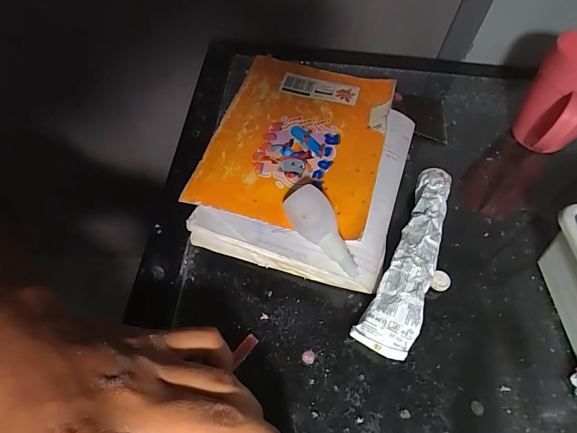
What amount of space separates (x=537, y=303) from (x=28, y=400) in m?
0.341

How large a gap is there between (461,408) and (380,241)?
0.129m

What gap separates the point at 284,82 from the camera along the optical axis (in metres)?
0.392

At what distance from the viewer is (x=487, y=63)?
0.486m

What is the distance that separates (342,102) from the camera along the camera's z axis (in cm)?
37.9

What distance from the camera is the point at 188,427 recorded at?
0.541 ft

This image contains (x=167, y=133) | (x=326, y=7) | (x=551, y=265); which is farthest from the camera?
(x=167, y=133)

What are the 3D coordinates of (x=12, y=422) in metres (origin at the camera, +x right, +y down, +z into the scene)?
(-0.117, 0.087, 0.152)

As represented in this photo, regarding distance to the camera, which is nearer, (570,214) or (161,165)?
(570,214)

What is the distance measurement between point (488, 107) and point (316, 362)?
36.9cm

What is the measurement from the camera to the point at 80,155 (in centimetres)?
68.9

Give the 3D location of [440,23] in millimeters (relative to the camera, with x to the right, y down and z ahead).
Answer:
(236, -300, 552)

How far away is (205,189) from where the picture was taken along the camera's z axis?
31.4 centimetres

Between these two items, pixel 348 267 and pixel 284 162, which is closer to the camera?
pixel 348 267

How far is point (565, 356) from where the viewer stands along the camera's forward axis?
0.265 metres

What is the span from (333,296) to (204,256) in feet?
0.359

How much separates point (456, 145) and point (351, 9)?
27.8 cm

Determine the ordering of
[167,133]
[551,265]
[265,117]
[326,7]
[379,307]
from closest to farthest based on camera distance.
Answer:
[379,307] → [551,265] → [265,117] → [326,7] → [167,133]

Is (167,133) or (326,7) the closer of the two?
(326,7)

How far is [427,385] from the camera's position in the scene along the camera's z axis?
9.72 inches

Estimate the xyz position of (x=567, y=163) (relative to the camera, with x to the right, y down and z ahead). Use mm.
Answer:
(307, -58, 390)

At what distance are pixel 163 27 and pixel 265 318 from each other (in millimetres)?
462

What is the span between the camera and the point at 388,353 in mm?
250
